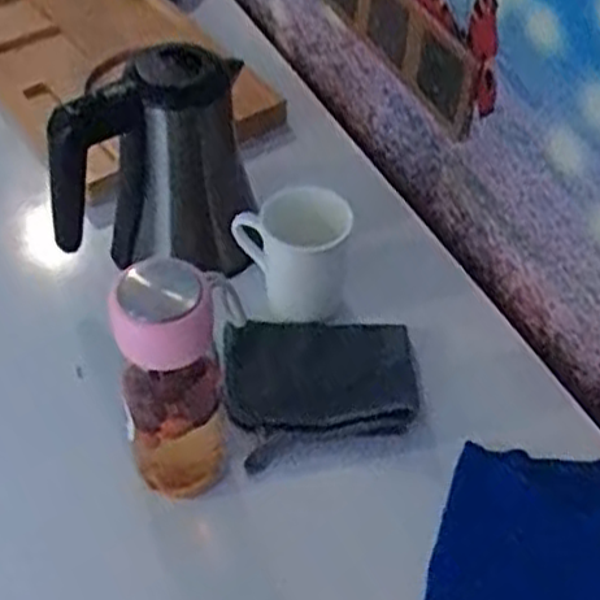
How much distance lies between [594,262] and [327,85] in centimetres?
39.7

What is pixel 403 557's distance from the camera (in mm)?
636

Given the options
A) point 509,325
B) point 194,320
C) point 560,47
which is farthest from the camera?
point 509,325

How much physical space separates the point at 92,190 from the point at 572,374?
435 millimetres

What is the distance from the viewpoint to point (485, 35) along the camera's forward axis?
0.700 m

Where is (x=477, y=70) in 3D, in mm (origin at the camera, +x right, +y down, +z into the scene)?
(139, -180, 717)

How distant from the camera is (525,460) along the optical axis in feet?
2.259

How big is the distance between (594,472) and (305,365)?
0.765 feet

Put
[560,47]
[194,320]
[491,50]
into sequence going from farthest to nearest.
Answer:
1. [491,50]
2. [560,47]
3. [194,320]

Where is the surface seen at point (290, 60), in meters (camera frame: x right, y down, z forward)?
(-0.011, -0.269, 1.024)

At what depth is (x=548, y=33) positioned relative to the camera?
0.640 m

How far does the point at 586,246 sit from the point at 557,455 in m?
0.160

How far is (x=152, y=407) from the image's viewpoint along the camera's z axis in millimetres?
593

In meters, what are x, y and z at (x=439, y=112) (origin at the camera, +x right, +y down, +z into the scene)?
(0.121, -0.163, 0.794)

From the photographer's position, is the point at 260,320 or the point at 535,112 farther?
the point at 260,320

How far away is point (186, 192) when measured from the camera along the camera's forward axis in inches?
29.63

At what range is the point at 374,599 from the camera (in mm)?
621

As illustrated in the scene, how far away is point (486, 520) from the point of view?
0.658 meters

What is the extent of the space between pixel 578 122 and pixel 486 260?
0.625 ft

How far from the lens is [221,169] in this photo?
75.3cm

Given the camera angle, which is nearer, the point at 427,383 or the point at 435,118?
the point at 427,383

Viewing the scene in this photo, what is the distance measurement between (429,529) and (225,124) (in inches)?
13.51

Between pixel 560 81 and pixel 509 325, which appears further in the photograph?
pixel 509 325
